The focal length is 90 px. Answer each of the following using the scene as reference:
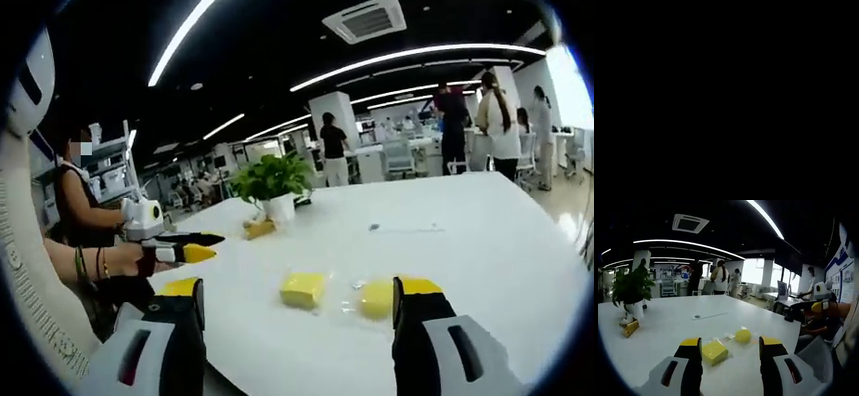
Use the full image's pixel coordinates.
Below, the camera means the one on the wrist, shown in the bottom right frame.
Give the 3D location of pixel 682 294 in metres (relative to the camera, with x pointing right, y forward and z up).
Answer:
(-1.764, 2.825, 0.113)

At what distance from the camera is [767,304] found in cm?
370.6

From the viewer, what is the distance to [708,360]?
0.754 ft

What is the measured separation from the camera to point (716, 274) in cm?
208.0

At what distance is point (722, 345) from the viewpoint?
292mm

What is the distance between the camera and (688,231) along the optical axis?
1911 mm

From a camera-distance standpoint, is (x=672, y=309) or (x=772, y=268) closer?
(x=672, y=309)

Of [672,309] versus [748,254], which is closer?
[672,309]

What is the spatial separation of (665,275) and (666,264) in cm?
81.9

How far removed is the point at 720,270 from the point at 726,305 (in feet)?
4.761

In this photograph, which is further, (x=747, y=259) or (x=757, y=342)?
(x=747, y=259)

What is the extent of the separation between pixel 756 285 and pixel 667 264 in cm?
609.2

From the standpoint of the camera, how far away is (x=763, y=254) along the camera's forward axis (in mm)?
4327

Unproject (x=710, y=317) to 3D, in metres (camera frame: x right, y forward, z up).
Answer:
(-0.138, 0.591, -0.137)

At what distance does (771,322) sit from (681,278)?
220.85 inches

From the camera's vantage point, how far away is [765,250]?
144.70 inches

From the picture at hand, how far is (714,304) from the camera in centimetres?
85.8

